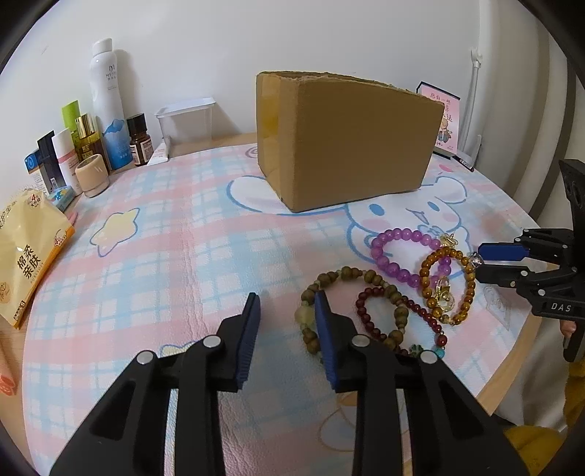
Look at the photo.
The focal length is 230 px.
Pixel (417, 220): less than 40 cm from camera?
Yes.
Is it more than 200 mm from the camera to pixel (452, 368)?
No.
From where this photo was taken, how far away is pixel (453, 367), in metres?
0.10 m.
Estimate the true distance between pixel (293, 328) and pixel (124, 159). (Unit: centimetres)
37 cm.
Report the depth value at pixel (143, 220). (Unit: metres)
0.18 m.
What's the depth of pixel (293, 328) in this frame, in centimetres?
12 cm.
